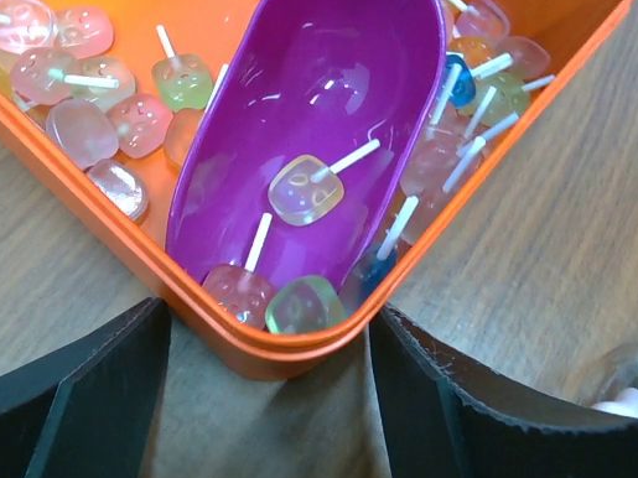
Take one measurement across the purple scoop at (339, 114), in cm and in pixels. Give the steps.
Actual span ~ 5.9 cm
Opposite edges: (229, 68), (413, 146)
Span in pixels = sqrt((413 - 229)**2 + (146 - 68)**2) = 200 px
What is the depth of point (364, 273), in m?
0.14
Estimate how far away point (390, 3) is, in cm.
14.4
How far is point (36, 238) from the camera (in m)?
0.16
